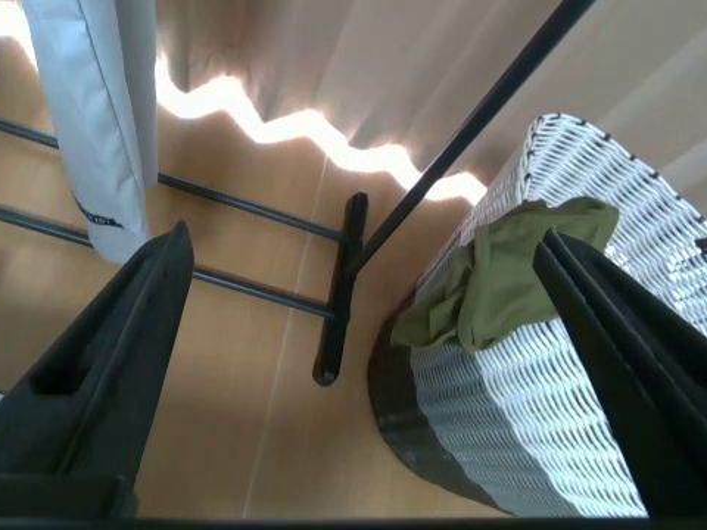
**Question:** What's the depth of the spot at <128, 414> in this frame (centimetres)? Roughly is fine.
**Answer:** Around 11 centimetres

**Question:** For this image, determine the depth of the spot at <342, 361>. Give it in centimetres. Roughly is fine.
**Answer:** Around 79 centimetres

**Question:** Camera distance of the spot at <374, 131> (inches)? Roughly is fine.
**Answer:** Around 36 inches

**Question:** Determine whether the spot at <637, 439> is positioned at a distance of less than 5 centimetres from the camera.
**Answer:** No

